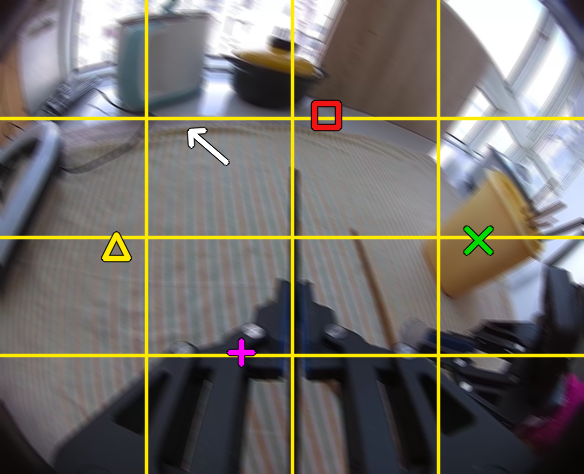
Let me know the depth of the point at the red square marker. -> 40.2 cm.
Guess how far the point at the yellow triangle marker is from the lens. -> 14.2 cm.
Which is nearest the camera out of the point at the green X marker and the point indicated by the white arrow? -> The point at the green X marker.
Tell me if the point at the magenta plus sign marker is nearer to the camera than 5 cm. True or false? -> False.
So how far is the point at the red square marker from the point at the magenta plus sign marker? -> 43.8 cm.
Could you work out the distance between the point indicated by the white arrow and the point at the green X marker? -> 35.9 cm.
